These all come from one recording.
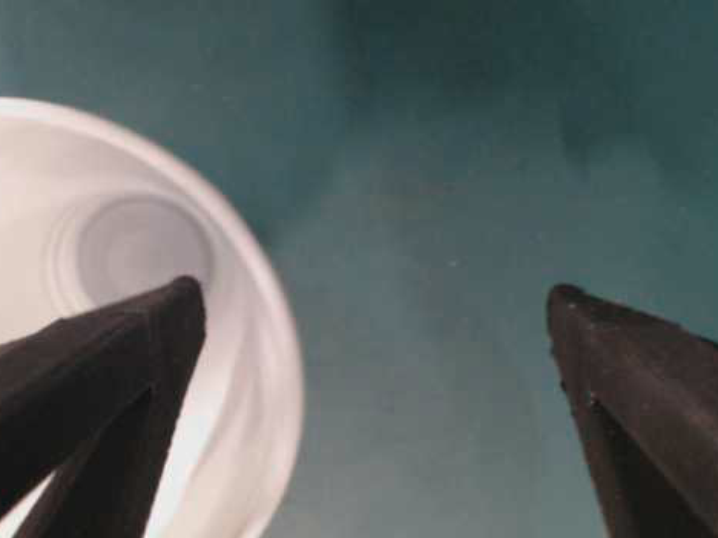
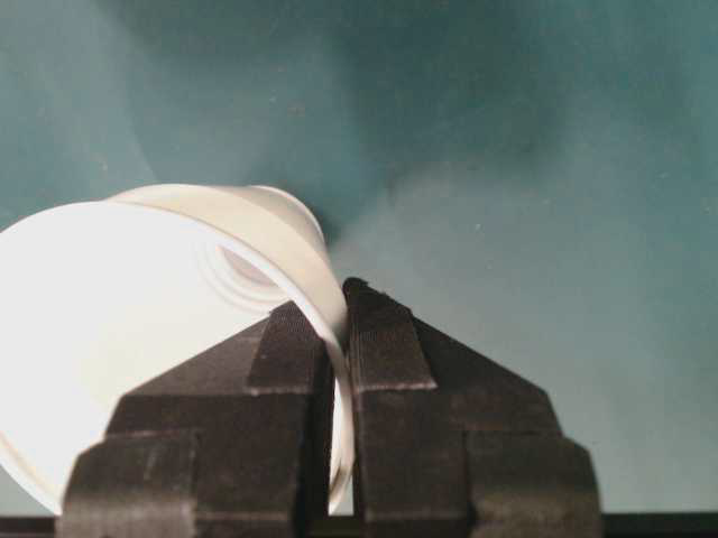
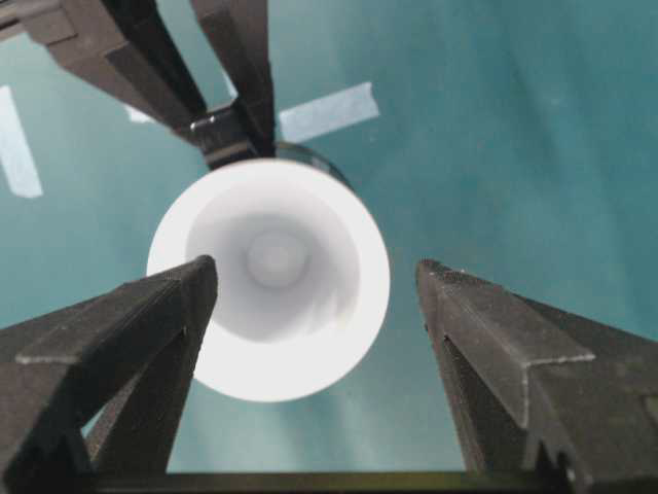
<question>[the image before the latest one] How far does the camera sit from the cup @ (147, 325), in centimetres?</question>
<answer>around 15.8 centimetres</answer>
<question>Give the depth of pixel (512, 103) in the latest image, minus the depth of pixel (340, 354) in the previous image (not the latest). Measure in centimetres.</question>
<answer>22.7 centimetres</answer>
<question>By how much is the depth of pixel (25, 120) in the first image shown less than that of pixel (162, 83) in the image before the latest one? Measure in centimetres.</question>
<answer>5.4 centimetres</answer>
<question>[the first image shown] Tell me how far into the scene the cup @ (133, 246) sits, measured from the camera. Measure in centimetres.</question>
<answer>around 20.6 centimetres</answer>
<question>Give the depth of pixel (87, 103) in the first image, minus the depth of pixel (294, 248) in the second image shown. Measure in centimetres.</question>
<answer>8.0 centimetres</answer>
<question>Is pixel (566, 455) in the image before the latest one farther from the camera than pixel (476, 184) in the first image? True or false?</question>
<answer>false</answer>
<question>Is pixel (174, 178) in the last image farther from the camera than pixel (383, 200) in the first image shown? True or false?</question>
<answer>true</answer>
